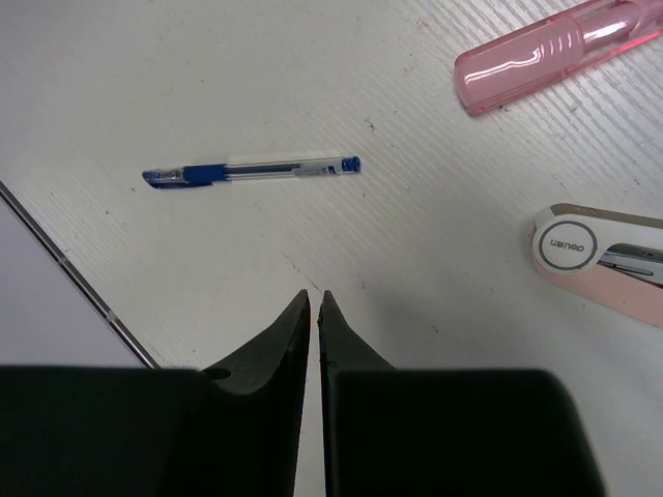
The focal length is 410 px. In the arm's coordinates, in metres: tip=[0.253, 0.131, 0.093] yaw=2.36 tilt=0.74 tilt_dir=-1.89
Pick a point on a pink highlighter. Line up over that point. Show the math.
Pink highlighter: at (549, 52)
Where the gripper would land: (378, 252)
Gap right in the picture ≈ 0.072 m
Gap up in the picture ≈ 0.093 m
Picture right, in the arm's axes = (cos(yaw), sin(yaw)) = (cos(2.36), sin(2.36)) = (-0.710, 0.704)
Picture up, in the arm's axes = (-sin(yaw), cos(yaw)) = (-0.704, -0.710)
Move = gap right × picture right + gap up × picture up = 0.072 × (-0.710, 0.704) + 0.093 × (-0.704, -0.710) = (-0.117, -0.015) m
Goal = tip + move = (0.253, 0.131) + (-0.117, -0.015) = (0.136, 0.116) m
Distance to move = √((-0.117)² + (-0.015)²) = 0.118 m
Already lined up (within 0.02 m)? 0.118 ≥ 0.02, so no
